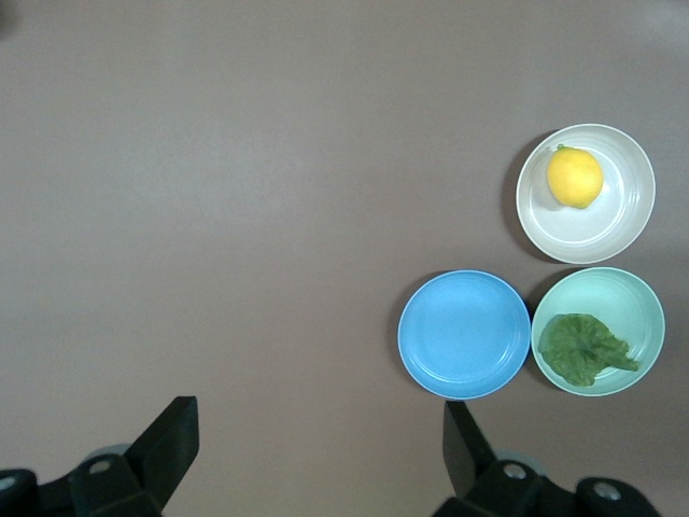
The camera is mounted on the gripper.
Estimate the distance between the camera and the table @ (319,448). Report lengths in mm. No need to be exact.
Answer:
Approx. 668 mm.
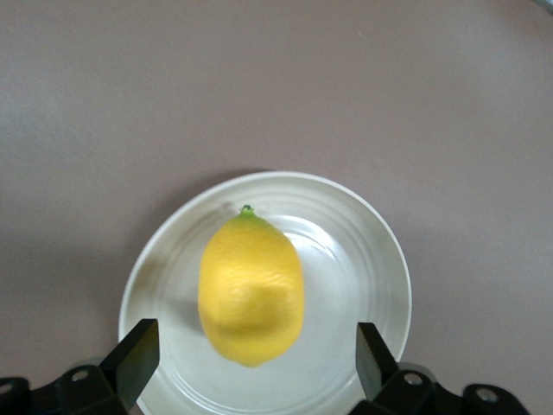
Estimate the distance between the camera and the beige plate @ (363,226). Report lengths in mm. No need to be exact.
Answer:
Approx. 233 mm.
